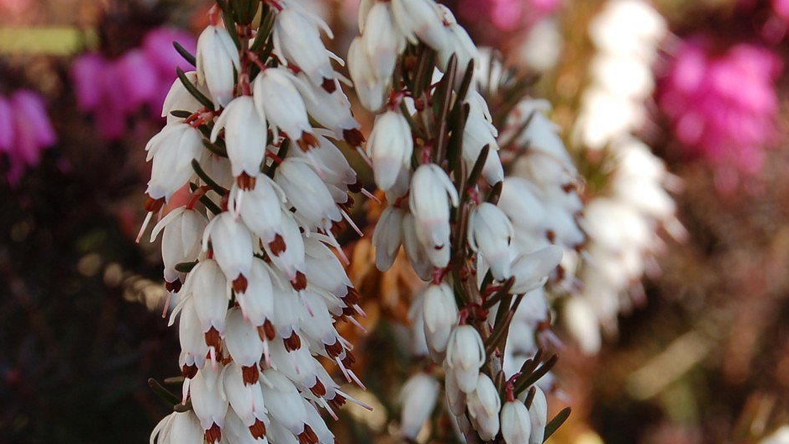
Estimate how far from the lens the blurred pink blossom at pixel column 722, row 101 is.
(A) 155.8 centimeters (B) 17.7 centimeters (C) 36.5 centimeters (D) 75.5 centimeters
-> B
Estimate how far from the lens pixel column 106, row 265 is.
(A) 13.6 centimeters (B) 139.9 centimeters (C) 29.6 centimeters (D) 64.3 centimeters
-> A
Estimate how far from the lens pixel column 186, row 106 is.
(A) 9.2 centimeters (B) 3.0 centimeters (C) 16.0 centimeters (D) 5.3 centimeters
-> A
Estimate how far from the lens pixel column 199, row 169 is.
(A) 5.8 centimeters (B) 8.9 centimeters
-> B
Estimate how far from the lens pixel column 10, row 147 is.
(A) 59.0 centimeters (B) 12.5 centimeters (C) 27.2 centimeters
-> B
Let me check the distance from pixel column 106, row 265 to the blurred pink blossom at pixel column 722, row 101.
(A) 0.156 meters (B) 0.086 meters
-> B
